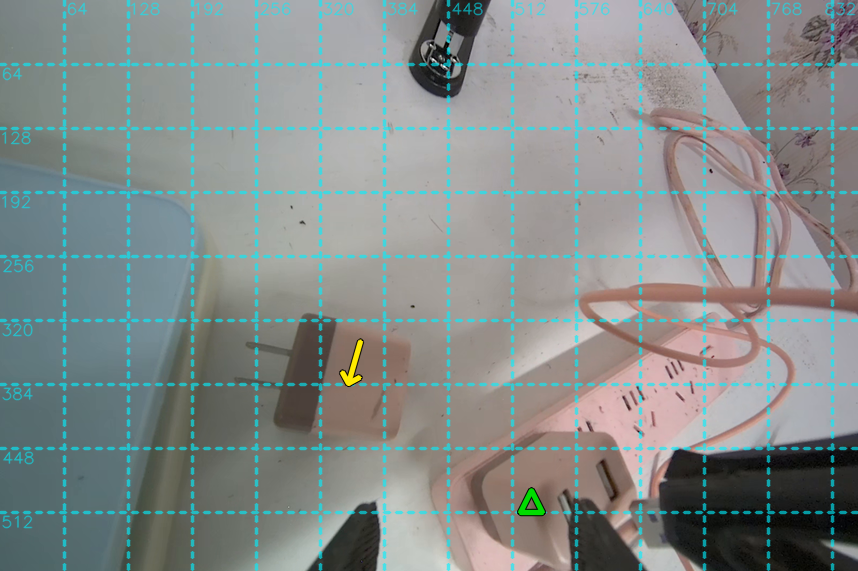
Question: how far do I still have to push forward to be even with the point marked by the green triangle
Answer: ~0.4 in

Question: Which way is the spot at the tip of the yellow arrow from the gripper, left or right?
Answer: left

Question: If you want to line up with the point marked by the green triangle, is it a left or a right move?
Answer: right

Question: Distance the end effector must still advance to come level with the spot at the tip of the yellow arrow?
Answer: ~1.9 in

